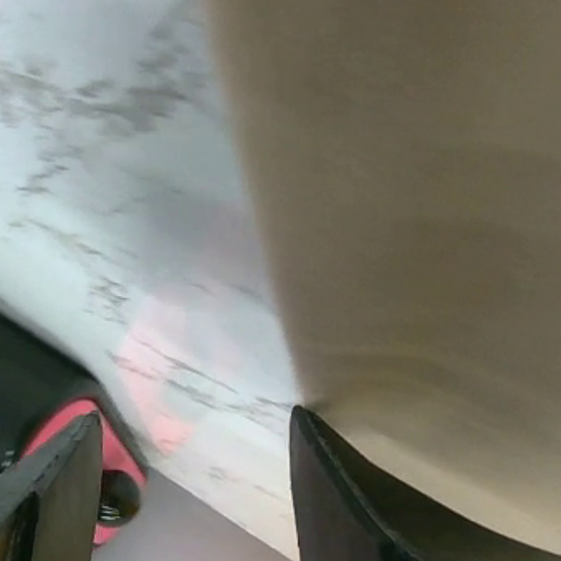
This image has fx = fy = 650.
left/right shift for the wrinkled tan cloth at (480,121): Right by 29 millimetres
